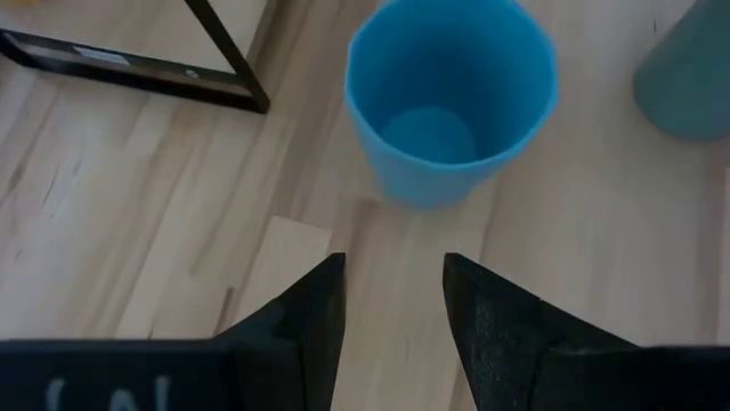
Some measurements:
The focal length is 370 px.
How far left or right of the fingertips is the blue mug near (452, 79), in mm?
right: 39 mm

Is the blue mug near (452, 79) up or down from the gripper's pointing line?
up

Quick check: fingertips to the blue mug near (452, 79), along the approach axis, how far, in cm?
roughly 13.4 cm

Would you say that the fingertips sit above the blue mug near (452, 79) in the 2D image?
no

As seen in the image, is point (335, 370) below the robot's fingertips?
yes

